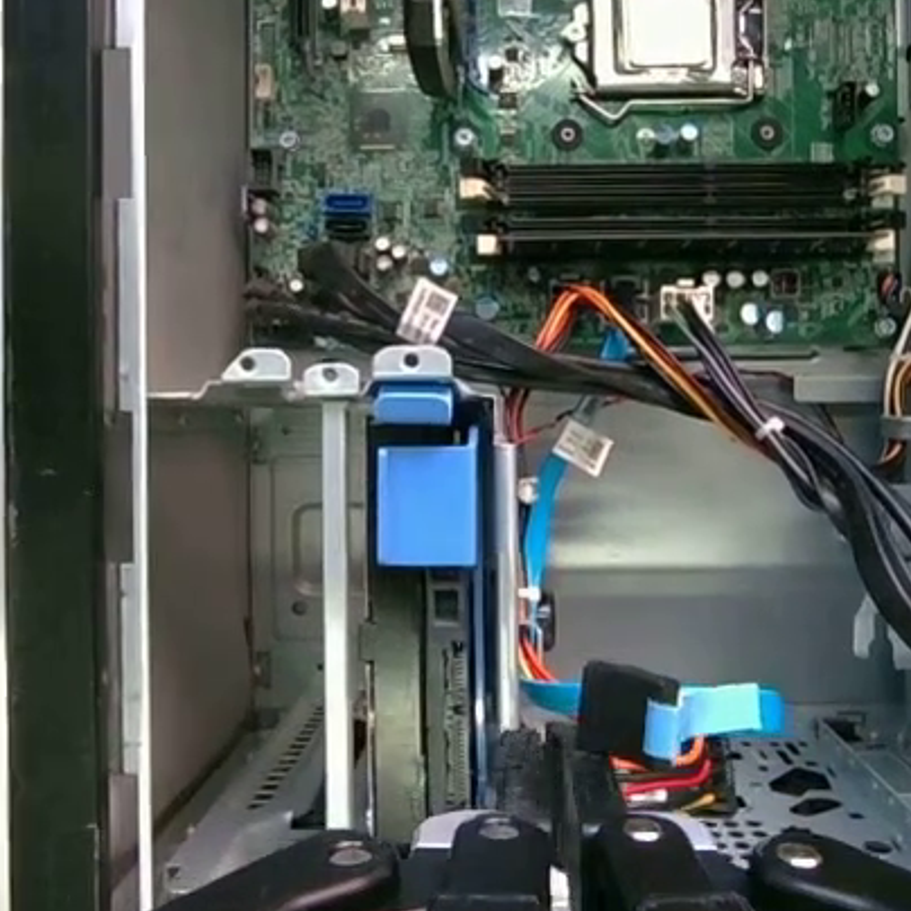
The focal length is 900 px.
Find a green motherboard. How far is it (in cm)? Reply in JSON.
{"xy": [652, 104], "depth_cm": 33.3}
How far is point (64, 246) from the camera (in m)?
0.178
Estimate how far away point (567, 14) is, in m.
0.335
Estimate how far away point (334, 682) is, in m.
0.197
